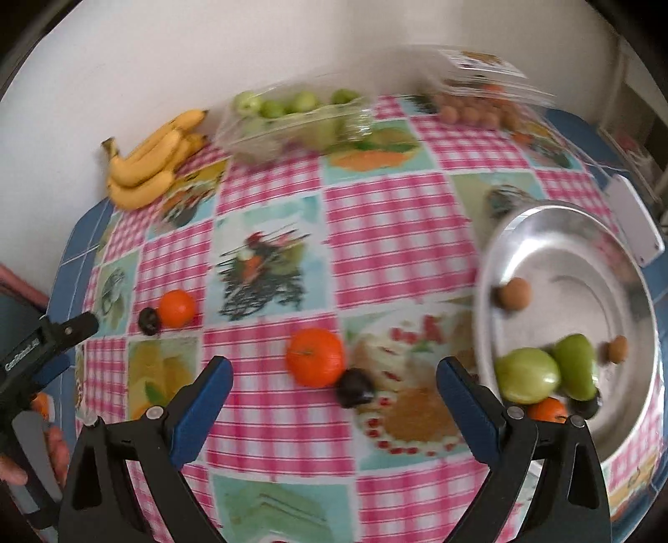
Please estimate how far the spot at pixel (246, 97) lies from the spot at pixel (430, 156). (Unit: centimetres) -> 23.7 cm
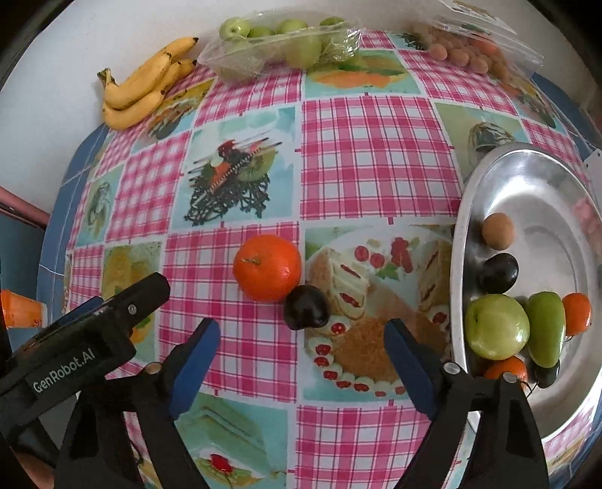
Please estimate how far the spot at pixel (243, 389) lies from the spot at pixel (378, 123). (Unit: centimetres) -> 23.2 cm
